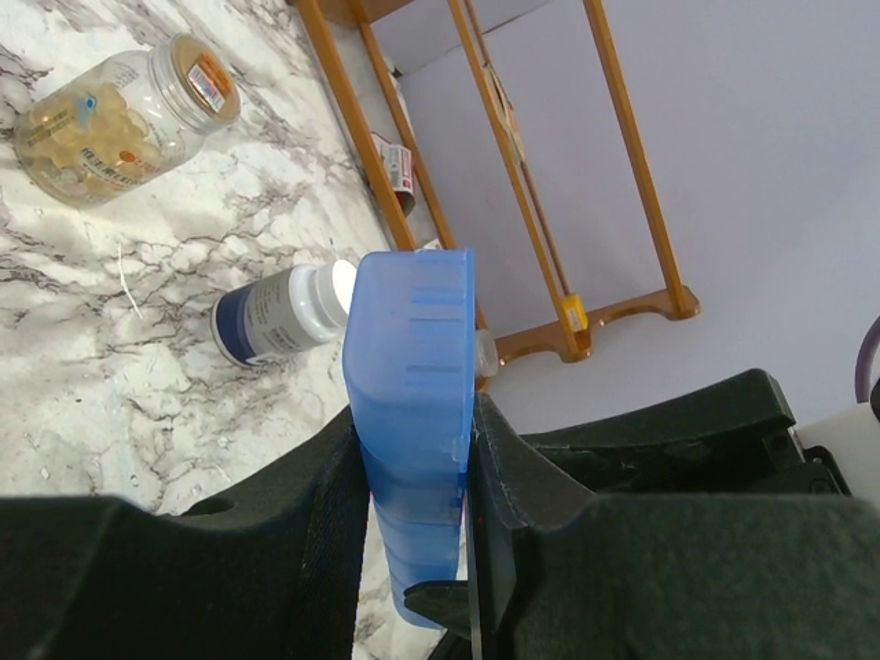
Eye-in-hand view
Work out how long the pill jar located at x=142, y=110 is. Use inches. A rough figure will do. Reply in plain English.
At full length, the pill jar located at x=142, y=110 measures close to 4 inches.

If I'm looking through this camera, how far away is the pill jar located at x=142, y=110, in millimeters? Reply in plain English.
The estimated depth of the pill jar located at x=142, y=110 from the camera is 225 millimeters.

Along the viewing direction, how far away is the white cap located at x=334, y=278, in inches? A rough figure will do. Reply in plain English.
The distance between the lens and the white cap located at x=334, y=278 is 12 inches.

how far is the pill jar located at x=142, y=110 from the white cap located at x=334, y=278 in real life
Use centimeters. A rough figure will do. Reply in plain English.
As the crow flies, the white cap located at x=334, y=278 to the pill jar located at x=142, y=110 is 12 centimeters.

